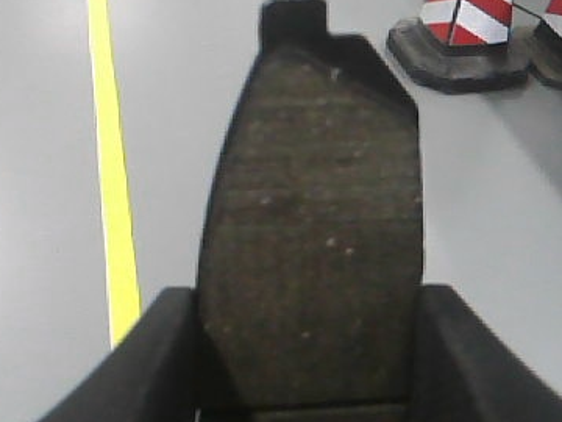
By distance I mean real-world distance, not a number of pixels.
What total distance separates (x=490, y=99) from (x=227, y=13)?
33.76 inches

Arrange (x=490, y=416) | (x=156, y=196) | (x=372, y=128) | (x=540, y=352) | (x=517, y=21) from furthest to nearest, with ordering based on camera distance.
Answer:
(x=517, y=21)
(x=156, y=196)
(x=540, y=352)
(x=372, y=128)
(x=490, y=416)

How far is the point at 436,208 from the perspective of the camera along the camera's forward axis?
171.1 cm

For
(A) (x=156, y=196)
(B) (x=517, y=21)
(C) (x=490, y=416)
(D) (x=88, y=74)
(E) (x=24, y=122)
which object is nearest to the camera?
(C) (x=490, y=416)

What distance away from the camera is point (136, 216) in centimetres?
162.6

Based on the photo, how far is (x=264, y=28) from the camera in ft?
0.407

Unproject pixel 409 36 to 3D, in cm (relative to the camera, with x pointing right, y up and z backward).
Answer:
(37.7, 51.0, -220.9)

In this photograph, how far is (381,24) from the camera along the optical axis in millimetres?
2398

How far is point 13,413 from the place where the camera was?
49.50 inches

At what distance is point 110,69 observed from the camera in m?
2.068

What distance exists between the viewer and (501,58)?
2.144 metres

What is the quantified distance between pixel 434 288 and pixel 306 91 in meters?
0.035

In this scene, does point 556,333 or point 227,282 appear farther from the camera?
point 556,333

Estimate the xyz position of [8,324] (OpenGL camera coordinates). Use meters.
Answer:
(-0.474, -0.195, -1.389)

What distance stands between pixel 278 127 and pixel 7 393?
1284 millimetres

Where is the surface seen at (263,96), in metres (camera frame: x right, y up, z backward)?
(-0.003, 0.018, -0.121)

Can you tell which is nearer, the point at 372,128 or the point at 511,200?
the point at 372,128

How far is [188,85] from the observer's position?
2.036 metres

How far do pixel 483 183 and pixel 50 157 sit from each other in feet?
3.286

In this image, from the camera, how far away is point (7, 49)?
2.106 meters

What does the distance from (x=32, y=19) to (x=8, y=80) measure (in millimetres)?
342

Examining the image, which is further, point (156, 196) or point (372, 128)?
point (156, 196)

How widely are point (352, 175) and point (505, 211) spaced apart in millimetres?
1699
